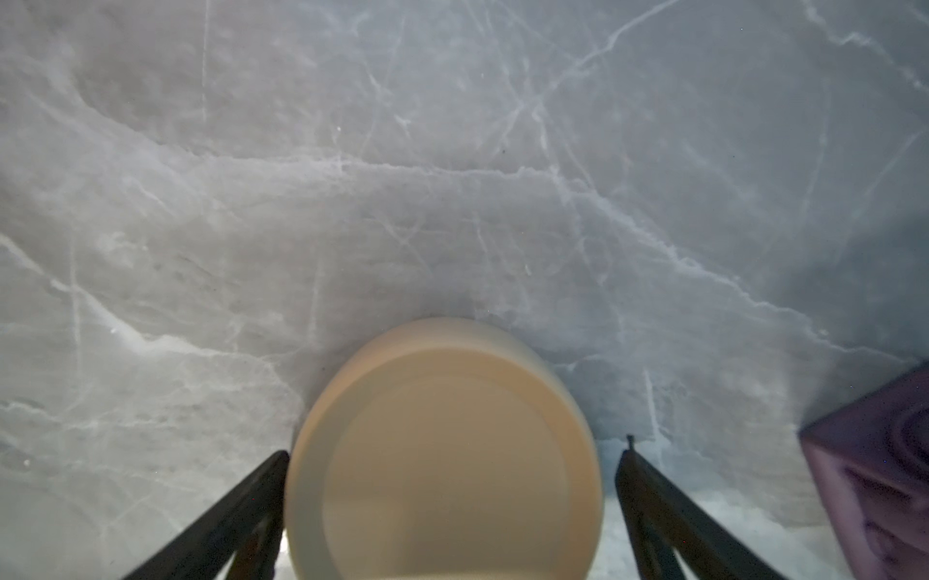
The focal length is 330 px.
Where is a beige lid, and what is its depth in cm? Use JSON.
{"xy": [443, 476], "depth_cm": 8.0}
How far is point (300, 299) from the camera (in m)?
0.098
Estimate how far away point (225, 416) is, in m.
0.097
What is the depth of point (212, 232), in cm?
9.6
